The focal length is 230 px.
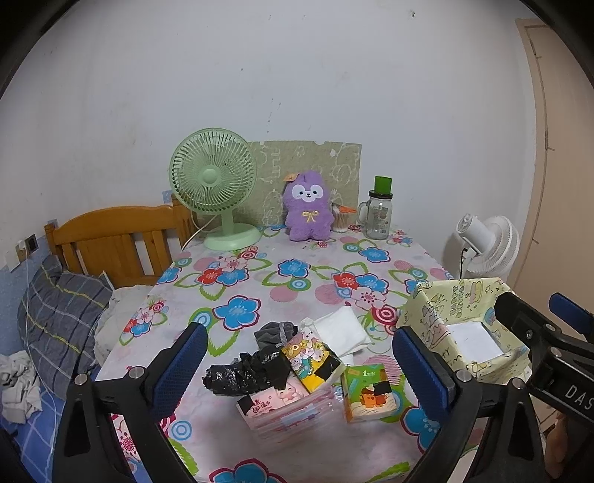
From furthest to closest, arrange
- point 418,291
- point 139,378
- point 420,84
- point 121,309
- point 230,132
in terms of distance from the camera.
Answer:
point 420,84 → point 121,309 → point 230,132 → point 418,291 → point 139,378

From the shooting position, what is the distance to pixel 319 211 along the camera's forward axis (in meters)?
0.635

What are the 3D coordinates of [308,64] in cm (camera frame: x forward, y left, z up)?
(52.2, -2.7, 61.2)

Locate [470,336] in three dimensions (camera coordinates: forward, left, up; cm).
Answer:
(29.0, -28.7, -13.0)

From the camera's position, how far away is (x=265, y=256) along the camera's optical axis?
0.570 metres

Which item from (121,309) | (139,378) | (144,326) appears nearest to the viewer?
(139,378)

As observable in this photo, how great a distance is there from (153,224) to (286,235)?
0.482 m

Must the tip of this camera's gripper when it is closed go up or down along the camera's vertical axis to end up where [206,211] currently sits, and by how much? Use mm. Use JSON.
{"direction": "up", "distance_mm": 154}

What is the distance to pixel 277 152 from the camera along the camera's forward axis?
662 millimetres

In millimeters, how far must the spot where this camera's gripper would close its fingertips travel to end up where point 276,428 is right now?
160

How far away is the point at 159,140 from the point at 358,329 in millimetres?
798

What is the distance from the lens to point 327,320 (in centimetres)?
30.9

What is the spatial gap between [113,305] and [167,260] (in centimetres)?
27.8

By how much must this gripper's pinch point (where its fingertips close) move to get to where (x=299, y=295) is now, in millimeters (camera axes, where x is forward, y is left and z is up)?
(298, 0, -32)

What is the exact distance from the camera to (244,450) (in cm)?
17.5

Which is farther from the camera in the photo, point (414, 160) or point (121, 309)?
point (414, 160)

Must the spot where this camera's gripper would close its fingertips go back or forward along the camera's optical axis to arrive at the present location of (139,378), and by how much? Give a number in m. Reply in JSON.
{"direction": "back", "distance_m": 0.072}

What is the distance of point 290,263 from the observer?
1.760 ft

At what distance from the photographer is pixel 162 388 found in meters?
0.061

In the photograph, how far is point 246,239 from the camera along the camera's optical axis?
62.9 cm

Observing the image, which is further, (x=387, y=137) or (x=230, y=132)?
(x=387, y=137)

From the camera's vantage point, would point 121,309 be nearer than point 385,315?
No

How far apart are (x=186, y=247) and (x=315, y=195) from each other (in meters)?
0.407

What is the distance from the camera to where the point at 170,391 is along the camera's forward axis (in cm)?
6.6

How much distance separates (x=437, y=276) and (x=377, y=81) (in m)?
0.639

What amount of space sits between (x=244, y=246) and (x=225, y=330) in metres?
0.317

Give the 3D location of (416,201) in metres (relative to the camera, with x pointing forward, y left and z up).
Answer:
(0.760, -0.437, 0.217)
